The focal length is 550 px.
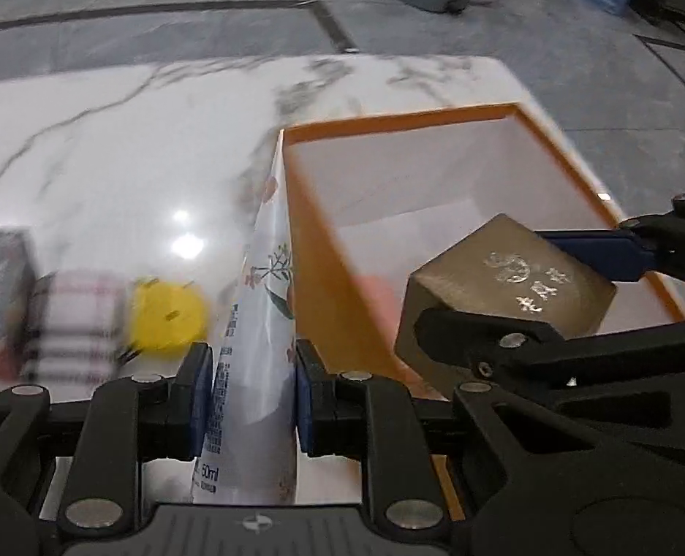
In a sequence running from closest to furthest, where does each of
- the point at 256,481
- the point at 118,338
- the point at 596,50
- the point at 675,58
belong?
the point at 256,481
the point at 118,338
the point at 596,50
the point at 675,58

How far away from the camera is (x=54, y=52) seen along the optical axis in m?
1.155

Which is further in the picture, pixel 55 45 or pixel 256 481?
pixel 55 45

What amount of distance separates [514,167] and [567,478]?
0.409 metres

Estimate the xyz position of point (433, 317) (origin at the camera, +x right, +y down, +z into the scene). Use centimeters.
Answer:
(2.9, 1.3, 17.3)

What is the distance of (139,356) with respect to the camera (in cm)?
34.5

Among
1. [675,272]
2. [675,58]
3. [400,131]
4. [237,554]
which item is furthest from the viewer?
[675,58]

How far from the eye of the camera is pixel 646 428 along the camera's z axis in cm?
9.2

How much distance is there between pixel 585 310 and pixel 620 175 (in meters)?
1.399

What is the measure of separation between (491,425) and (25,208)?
1.386 feet

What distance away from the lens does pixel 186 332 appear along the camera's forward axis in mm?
347

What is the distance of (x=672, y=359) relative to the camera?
0.111 metres

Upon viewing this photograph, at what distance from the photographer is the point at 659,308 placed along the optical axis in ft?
1.126

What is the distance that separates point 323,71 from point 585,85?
55.68 inches

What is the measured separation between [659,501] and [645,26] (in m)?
2.977

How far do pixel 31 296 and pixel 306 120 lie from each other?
31.9 cm

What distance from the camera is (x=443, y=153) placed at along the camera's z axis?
0.431 meters

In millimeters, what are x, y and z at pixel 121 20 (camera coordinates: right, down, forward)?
(-590, -702, 1287)

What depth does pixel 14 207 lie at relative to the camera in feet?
1.278

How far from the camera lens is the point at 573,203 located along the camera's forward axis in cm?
39.6

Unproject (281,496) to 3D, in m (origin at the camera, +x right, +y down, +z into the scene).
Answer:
(-0.012, 0.051, 0.119)

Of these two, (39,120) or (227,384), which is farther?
(39,120)

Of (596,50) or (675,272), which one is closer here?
(675,272)
